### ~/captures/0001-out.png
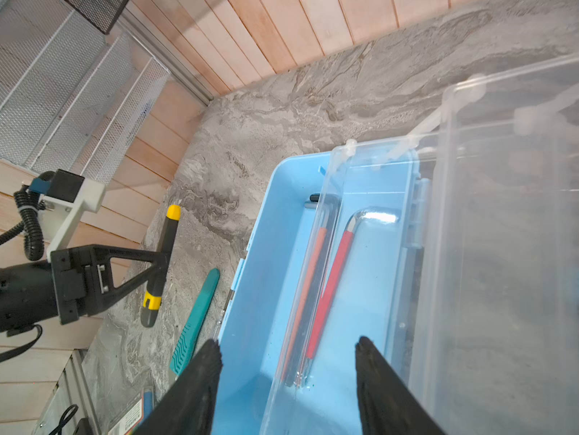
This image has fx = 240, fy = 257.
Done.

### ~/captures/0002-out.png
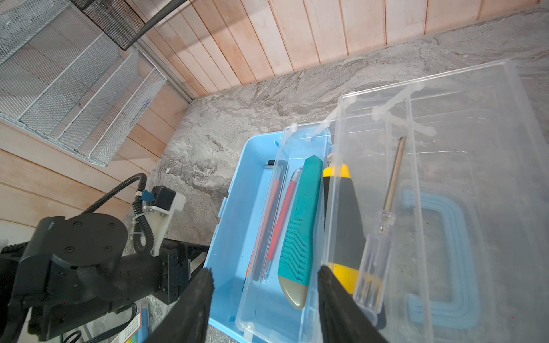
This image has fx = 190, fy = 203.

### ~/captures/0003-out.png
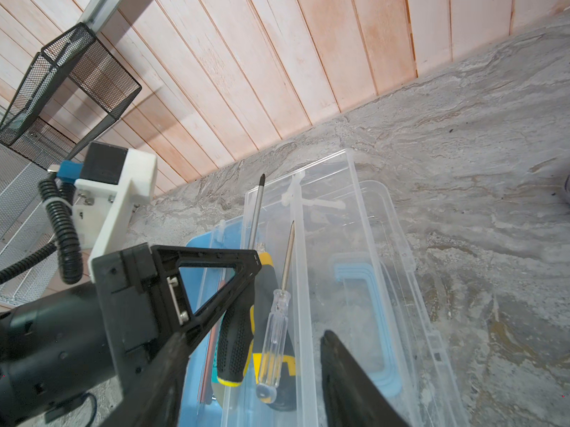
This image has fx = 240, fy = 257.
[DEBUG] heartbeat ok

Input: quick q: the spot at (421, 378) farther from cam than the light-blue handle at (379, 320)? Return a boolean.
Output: false
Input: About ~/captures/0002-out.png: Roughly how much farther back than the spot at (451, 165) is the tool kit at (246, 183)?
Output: 10.9 cm
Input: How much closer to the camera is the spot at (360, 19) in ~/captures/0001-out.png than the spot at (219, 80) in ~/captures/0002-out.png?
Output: 29.2 cm
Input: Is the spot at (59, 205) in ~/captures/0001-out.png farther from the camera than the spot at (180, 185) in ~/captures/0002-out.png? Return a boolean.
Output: false
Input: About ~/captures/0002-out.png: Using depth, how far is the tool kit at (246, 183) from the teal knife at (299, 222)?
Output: 15.6 cm
